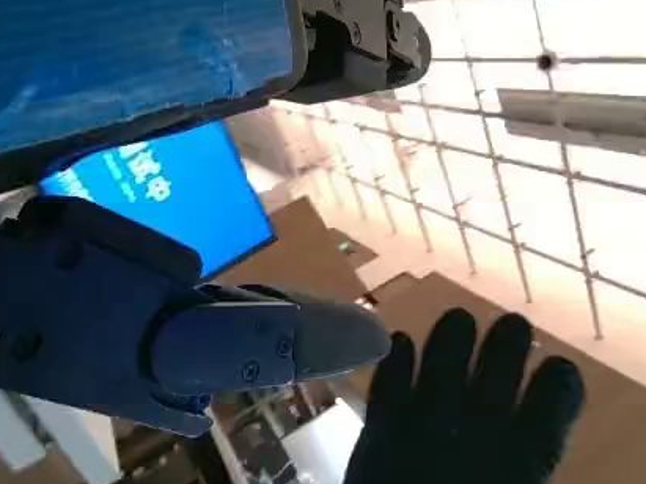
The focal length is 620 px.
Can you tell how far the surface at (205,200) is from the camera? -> About 1213 millimeters.
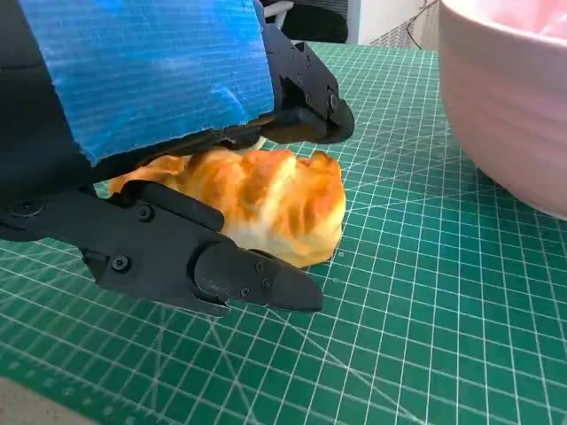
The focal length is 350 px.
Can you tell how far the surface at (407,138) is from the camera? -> About 250 millimeters.
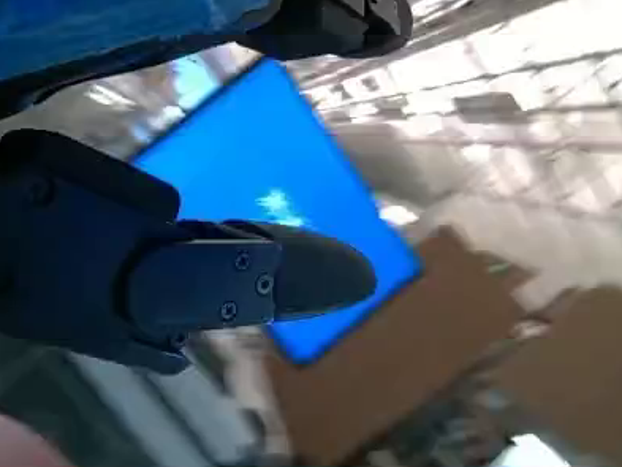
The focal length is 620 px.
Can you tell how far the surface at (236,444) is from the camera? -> About 1057 millimeters.
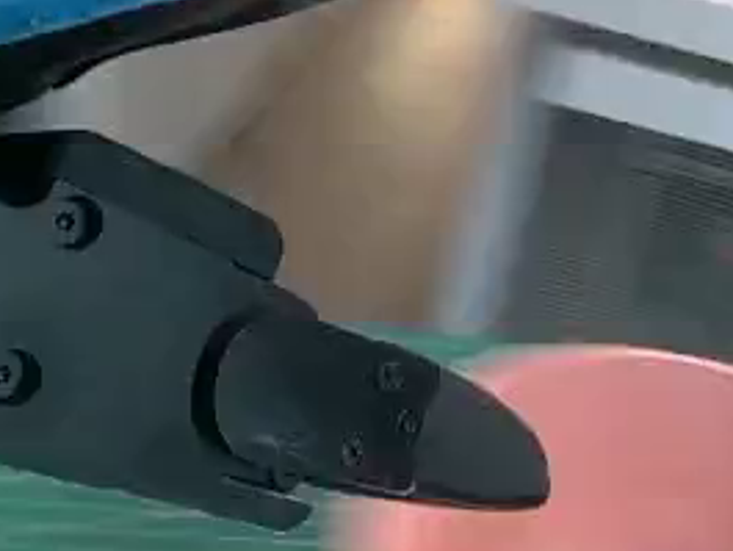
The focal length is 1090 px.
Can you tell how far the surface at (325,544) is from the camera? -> About 377 millimeters.
